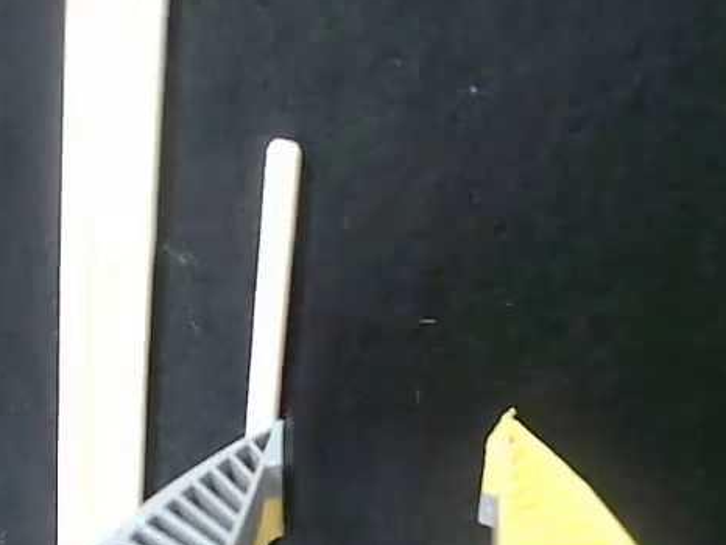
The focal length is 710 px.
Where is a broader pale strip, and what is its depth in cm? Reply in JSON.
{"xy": [117, 5], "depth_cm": 12.6}
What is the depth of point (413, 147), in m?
0.12
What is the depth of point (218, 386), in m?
0.14
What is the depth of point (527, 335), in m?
0.13
